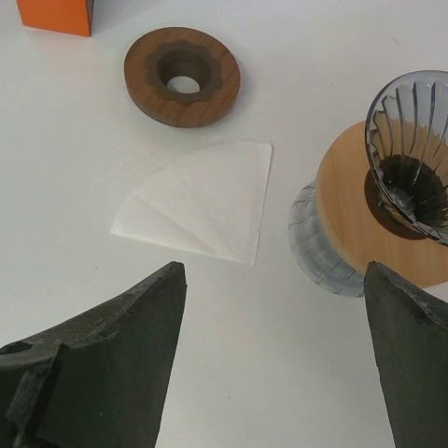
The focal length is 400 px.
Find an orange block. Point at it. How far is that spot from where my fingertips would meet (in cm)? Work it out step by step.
Where the fingertips would meet: at (275, 269), depth ≈ 14.9 cm
Orange block: at (60, 21), depth ≈ 34.9 cm
Ahead = object depth - fingertip depth = 34.9 - 14.9 = 20.0 cm
Right of the fingertips ≈ -19.1 cm
Down from the fingertips ≈ -19.5 cm
Straight-line distance = √(ahead² + right² + down²) = √(20.0² + (-19.1)² + (-19.5)²) = 33.8 cm
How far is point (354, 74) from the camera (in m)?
0.432
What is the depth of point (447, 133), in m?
0.257
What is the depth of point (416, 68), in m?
0.457
